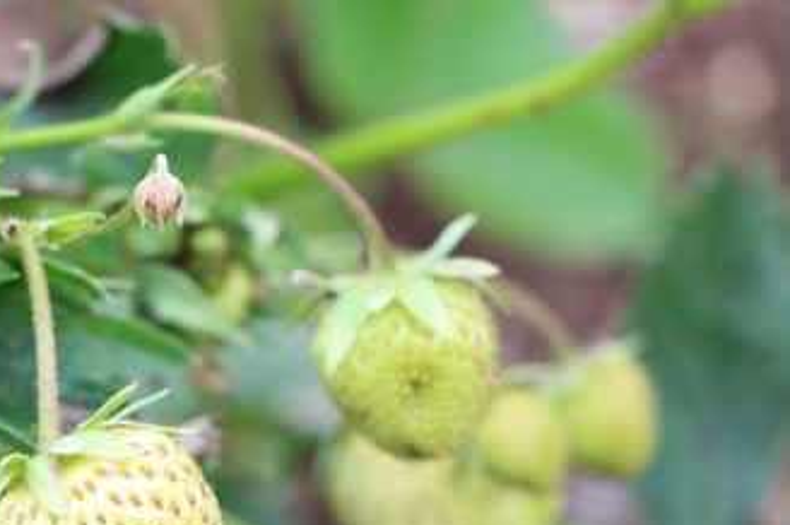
Let me know the depth of the spot at pixel (468, 381). A rough figure will do. 0.29 m.
Determine whether the strawberry stem near (302, 157) is positioned at a distance of less than 0.6 m from the camera. Yes.
hey which is further back, the spot at pixel (323, 213) or the spot at pixel (759, 516) The spot at pixel (323, 213).
